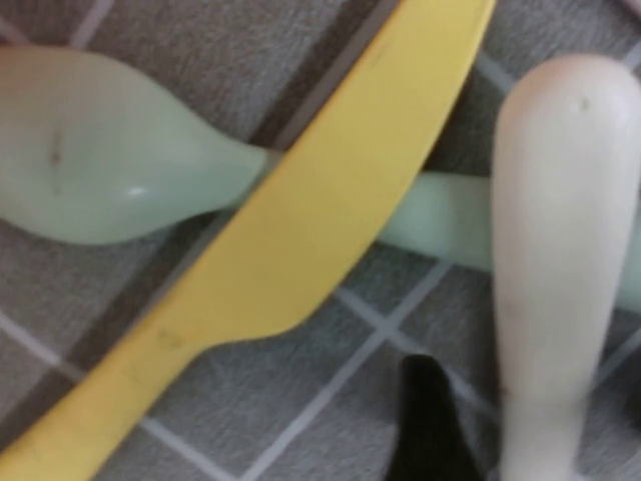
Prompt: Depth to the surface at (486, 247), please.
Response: Around 0.109 m

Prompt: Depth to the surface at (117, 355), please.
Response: Around 0.115 m

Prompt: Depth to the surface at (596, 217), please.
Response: Around 0.094 m

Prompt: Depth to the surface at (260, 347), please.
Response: Around 0.128 m

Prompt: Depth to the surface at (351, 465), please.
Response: Around 0.134 m

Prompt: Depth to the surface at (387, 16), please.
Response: Around 0.108 m

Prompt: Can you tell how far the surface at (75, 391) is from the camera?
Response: Around 0.120 m

